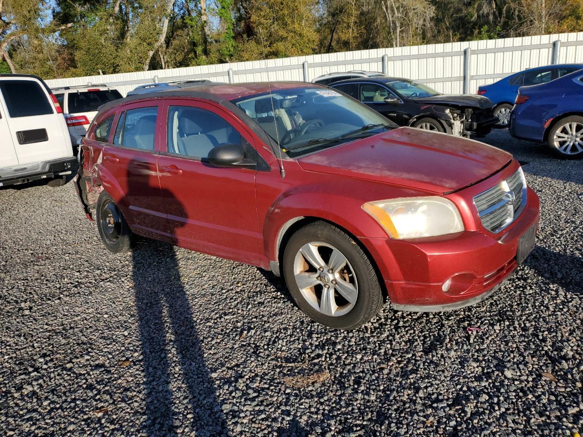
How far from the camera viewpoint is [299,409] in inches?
99.6

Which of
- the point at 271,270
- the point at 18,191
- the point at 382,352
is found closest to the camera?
the point at 382,352

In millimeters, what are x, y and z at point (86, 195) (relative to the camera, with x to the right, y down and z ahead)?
(-2535, -284, 5492)

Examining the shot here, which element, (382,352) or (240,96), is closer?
(382,352)

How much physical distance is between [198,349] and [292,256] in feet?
3.10

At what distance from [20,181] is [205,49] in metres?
28.2

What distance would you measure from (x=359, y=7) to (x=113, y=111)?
31281 millimetres

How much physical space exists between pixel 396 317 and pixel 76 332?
252cm

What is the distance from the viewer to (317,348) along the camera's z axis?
121 inches

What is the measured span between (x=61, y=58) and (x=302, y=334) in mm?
35676

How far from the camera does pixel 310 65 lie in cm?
1858

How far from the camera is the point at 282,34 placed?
2850 centimetres

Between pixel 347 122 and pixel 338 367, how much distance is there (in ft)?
7.09

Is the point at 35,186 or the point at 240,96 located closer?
the point at 240,96

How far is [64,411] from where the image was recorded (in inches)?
105

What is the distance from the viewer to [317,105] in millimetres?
4070

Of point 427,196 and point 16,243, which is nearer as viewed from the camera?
point 427,196

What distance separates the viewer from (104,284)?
14.4 feet

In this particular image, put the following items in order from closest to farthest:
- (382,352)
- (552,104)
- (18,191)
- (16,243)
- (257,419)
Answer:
(257,419) < (382,352) < (16,243) < (552,104) < (18,191)

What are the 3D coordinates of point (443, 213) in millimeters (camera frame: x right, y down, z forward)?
(946, -33, 2760)

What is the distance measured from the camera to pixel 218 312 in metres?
3.66

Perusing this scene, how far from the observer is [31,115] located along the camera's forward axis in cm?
768

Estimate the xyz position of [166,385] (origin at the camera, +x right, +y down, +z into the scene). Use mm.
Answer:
(-787, 1058, 2811)
